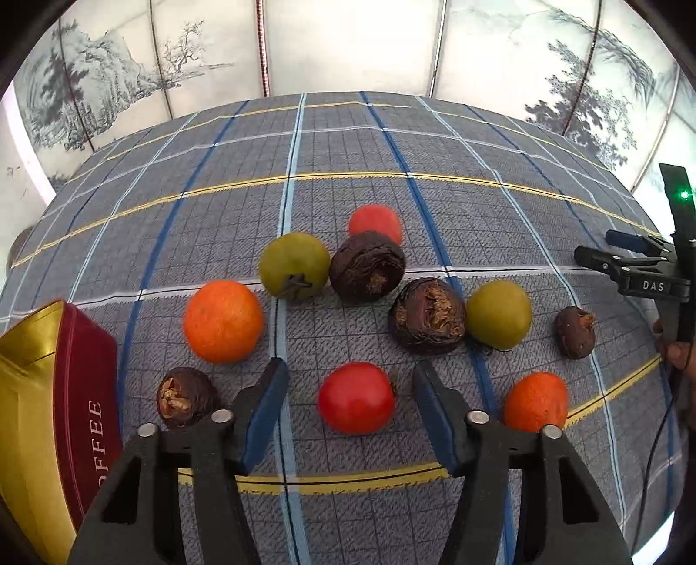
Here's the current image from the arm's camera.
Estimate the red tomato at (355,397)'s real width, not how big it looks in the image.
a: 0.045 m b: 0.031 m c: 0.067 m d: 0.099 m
b
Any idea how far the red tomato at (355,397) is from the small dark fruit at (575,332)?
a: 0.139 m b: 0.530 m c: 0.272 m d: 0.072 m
a
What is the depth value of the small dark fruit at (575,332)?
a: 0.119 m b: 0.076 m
a
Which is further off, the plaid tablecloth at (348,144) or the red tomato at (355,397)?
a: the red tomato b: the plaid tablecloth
b
